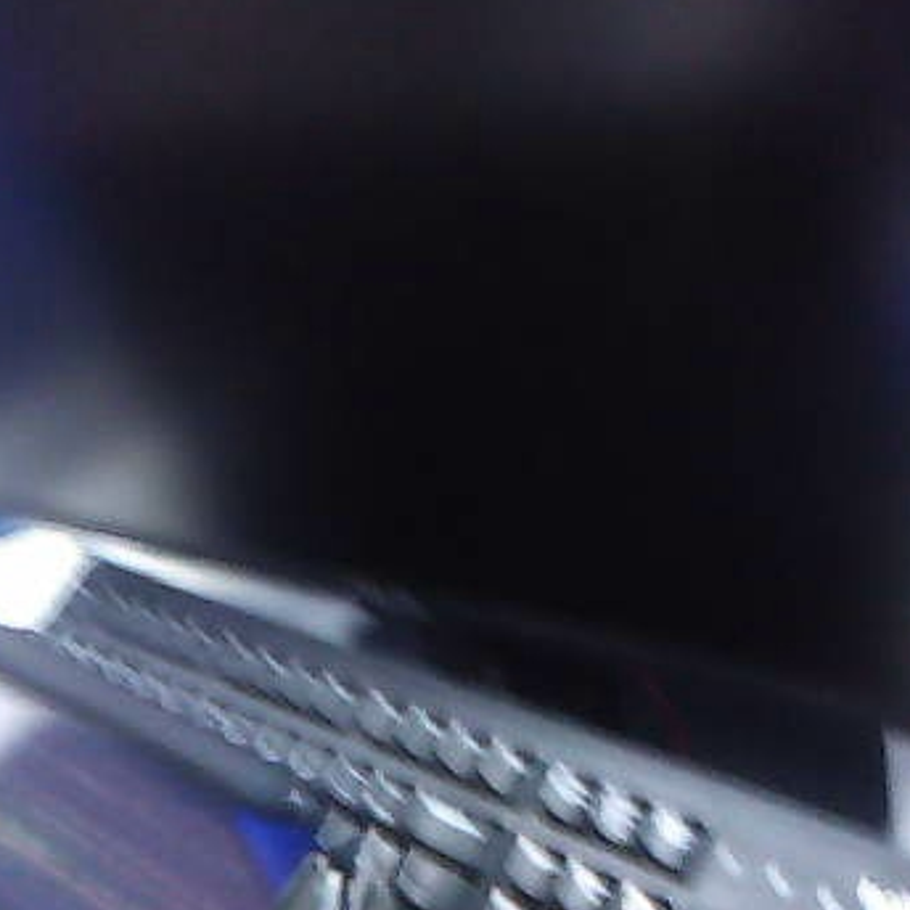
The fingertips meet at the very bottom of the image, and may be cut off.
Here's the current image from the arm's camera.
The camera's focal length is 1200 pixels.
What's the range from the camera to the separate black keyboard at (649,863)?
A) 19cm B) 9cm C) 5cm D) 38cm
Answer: D)
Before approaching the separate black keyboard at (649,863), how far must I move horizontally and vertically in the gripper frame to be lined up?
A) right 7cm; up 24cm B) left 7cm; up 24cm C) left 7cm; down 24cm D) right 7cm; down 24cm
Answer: D)
